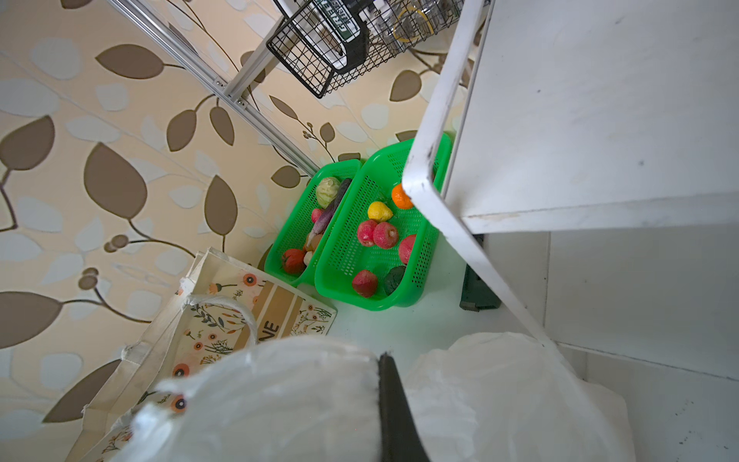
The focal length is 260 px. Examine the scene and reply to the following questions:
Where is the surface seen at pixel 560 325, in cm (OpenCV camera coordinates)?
(14.2, 7.4, 20.2)

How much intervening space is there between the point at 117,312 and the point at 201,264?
28.8 cm

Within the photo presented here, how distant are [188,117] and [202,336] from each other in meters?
0.519

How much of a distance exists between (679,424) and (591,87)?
340 millimetres

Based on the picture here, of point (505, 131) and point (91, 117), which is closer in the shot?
point (505, 131)

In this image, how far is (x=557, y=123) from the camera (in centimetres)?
9.1

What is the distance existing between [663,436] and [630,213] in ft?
1.083

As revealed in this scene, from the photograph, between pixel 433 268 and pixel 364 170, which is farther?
pixel 364 170

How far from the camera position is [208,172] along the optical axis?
0.693 metres

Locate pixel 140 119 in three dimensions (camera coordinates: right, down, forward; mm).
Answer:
(-555, -227, 601)

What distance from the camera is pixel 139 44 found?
0.602 metres

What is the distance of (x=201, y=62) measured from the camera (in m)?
0.664

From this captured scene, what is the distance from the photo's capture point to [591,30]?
0.102 metres

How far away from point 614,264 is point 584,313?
4.3 cm

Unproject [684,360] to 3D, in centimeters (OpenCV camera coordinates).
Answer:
(18.5, 7.8, 15.6)

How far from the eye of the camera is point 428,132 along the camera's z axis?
0.311 feet

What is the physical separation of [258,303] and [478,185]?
548 mm

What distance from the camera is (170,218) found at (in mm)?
634

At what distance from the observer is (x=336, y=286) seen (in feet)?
1.862

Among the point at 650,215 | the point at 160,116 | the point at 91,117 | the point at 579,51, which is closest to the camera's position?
the point at 650,215

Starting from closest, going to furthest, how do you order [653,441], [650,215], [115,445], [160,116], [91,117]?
[650,215] < [653,441] < [115,445] < [91,117] < [160,116]

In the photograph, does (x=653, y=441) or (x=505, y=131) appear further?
(x=653, y=441)

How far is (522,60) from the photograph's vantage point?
12.1cm
